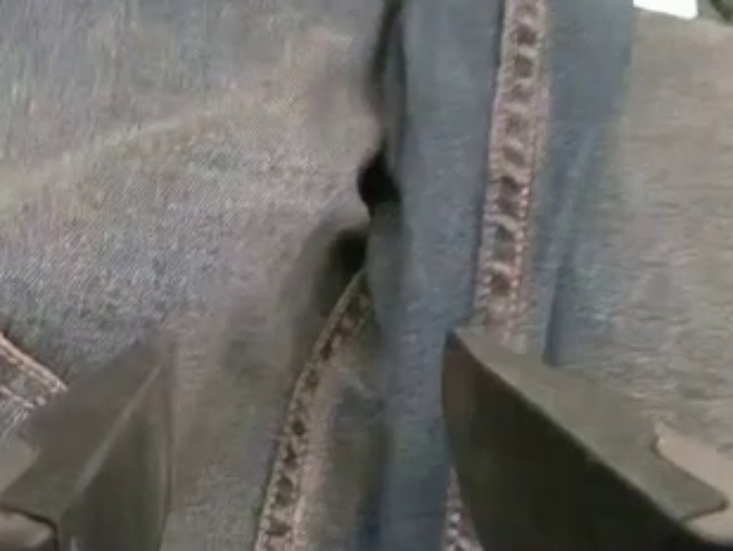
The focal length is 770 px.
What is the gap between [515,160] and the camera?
20.3cm

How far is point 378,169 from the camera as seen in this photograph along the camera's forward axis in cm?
21.7

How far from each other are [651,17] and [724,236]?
7.0 cm

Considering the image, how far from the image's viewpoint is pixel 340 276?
0.692 feet

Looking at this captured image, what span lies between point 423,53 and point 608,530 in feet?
0.546

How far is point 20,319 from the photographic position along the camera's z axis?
14.8 centimetres

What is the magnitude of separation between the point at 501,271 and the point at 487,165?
3.0 cm

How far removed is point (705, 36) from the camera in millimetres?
238

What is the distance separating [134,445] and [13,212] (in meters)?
0.105

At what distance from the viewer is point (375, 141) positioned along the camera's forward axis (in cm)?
21.5

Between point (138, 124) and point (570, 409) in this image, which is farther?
point (138, 124)

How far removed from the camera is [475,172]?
20.2cm

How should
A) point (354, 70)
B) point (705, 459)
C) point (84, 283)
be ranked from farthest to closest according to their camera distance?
point (354, 70) → point (84, 283) → point (705, 459)

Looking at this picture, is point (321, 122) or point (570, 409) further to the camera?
point (321, 122)

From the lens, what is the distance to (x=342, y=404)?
20.3cm

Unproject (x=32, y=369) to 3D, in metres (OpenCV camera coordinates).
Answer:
(-0.068, 0.019, 0.148)

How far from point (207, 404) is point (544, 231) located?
0.092m

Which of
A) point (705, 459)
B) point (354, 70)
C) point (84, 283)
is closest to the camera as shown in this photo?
point (705, 459)

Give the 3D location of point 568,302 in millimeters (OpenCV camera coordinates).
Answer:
(48, 6, 196)

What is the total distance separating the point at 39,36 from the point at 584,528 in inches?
7.20

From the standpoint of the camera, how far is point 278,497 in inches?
7.81

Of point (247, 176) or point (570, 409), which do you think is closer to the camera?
point (570, 409)

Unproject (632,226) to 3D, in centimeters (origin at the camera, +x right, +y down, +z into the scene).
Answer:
(6.6, -1.3, 20.7)
